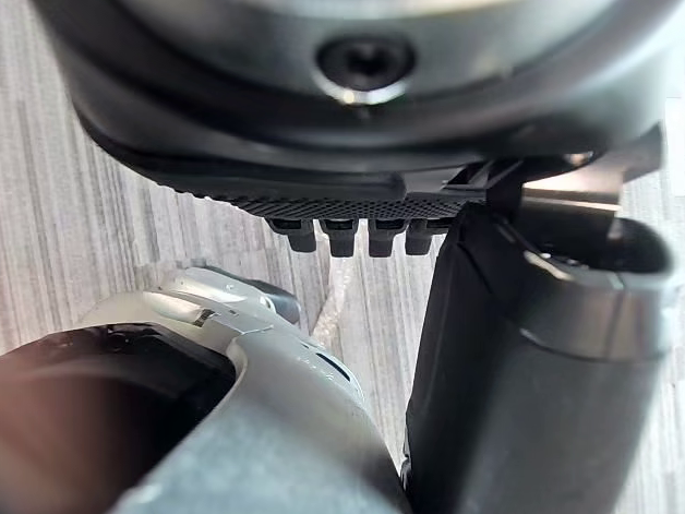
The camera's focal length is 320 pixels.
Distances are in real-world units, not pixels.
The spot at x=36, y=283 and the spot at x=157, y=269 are 191 mm apart.
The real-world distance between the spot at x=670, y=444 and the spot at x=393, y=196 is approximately 1109 mm.
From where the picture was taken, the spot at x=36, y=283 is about 538 mm away.
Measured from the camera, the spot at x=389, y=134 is 46 mm away.
